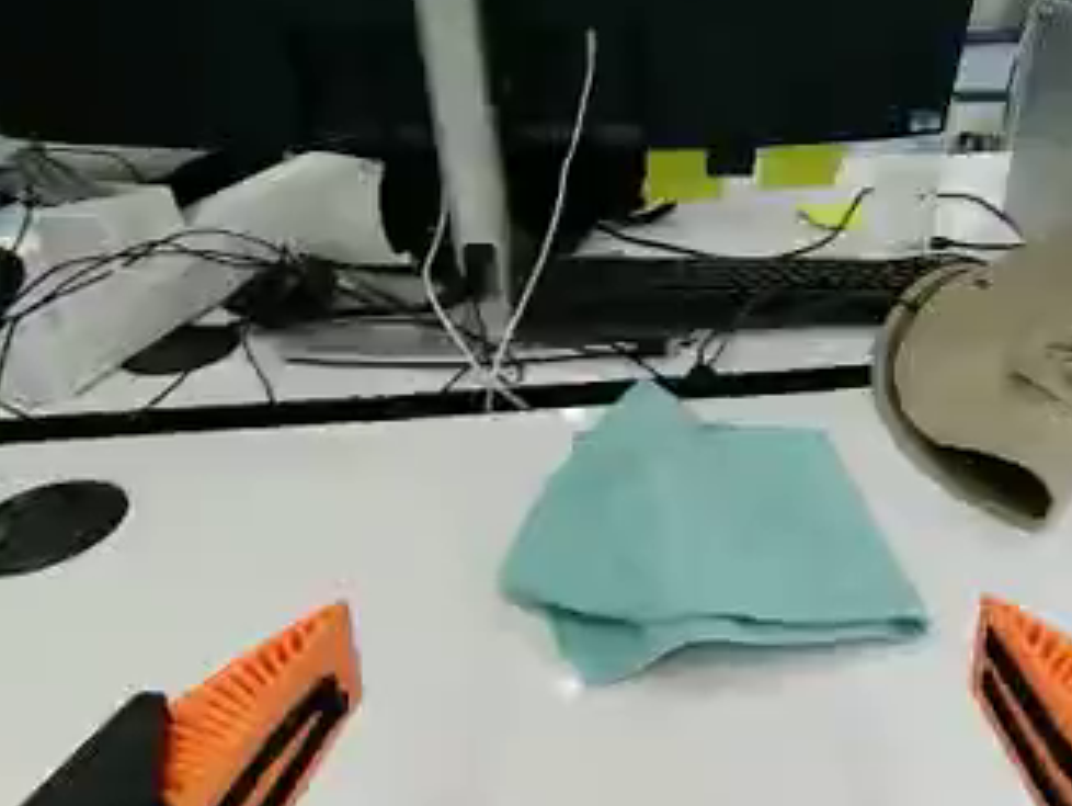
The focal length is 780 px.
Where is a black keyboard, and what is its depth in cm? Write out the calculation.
Position in the image: (629, 297)
Edge pixels: (534, 297), (899, 297)
Apparent size = 899 - 534 = 365 px
Actual size: about 30.9 cm
Depth = focal length * actual size / apparent size = 780 * 30.9 / 365 = 66.0 cm
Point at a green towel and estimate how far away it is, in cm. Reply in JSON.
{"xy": [679, 534], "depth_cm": 40.8}
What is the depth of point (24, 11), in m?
0.477
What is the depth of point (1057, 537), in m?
0.464
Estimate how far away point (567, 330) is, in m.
0.645
